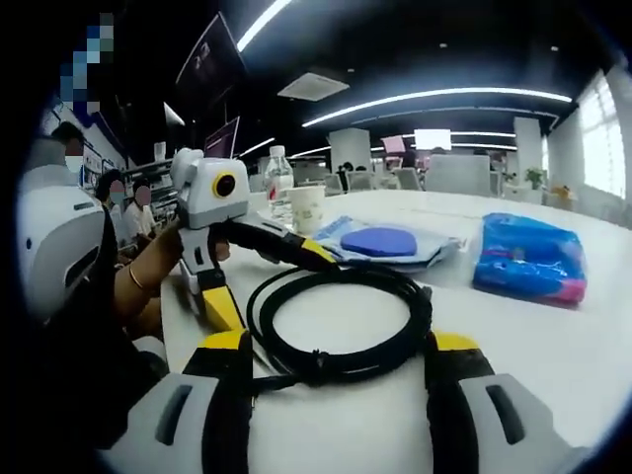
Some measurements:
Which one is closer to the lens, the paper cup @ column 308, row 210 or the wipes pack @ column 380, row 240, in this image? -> The wipes pack
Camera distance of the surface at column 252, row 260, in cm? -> 27.7 cm
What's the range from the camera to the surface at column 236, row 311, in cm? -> 12.8 cm
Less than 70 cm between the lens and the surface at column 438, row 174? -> No
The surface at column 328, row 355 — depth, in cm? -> 9.9 cm
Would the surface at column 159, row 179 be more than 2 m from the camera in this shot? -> Yes
